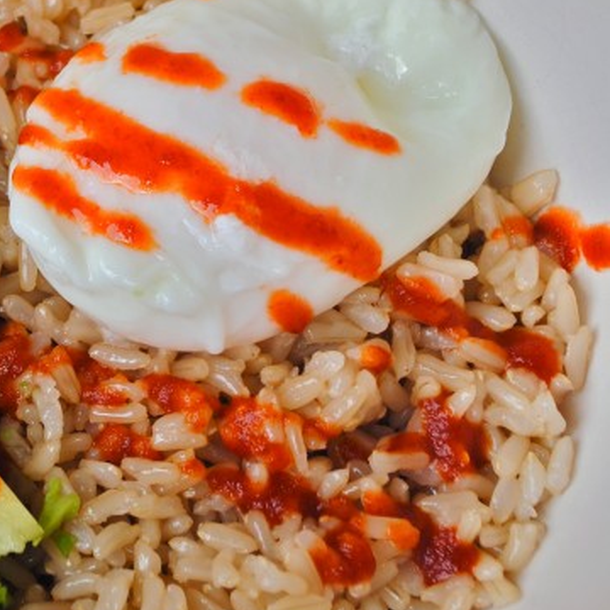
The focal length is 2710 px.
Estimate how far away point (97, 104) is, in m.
0.391
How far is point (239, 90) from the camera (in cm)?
38.8
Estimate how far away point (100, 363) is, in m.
0.390
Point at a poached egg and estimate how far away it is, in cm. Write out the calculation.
Position in the image: (253, 153)
Endpoints: (24, 239), (499, 60)
Size in the image = √((499 − 24)² + (239 − 60)²) = 508 px
True size ≈ 7.3 cm
Distance = focal length × true size ÷ size in the image = 2710 × 7.3 ÷ 508 = 38.9 cm
